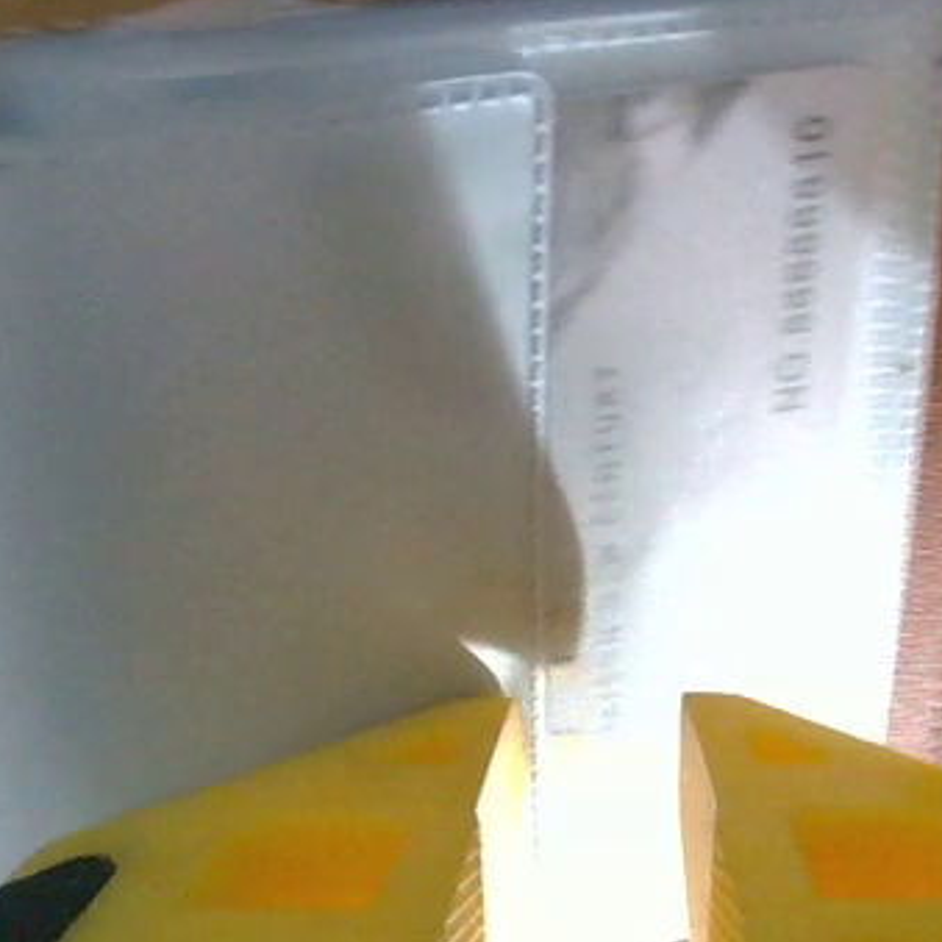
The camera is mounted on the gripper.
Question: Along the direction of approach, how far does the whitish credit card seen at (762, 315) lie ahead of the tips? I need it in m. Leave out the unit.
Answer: 0.015

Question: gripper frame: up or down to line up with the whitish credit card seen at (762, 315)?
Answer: up

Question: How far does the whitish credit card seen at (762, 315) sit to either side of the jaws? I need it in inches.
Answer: 0.5 right

